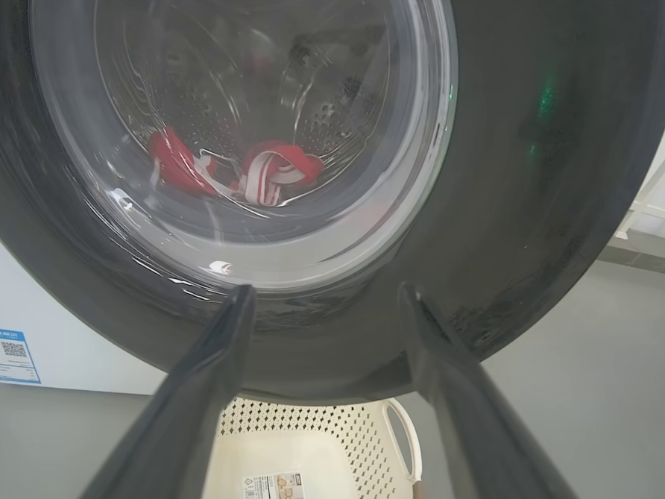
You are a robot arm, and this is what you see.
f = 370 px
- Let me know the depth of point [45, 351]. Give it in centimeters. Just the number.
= 44.8
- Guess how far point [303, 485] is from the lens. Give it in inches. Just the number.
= 19.3
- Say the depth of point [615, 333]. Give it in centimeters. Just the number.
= 97.6
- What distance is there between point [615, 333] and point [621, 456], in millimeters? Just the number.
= 411
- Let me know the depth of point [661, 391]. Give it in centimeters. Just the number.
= 83.6
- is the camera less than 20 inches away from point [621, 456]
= No
